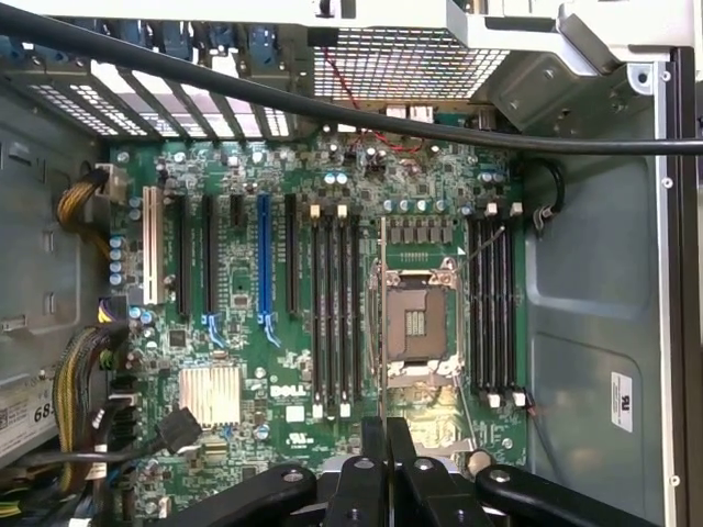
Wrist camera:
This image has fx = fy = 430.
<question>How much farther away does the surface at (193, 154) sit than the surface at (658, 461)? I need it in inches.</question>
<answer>Approx. 5.1 inches.</answer>
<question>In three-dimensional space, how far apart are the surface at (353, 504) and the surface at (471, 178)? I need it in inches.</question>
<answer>Approx. 12.1 inches.</answer>
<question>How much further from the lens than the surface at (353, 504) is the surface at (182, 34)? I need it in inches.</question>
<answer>Approx. 5.0 inches.</answer>
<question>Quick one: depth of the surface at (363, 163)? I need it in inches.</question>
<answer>Approx. 13.4 inches.</answer>
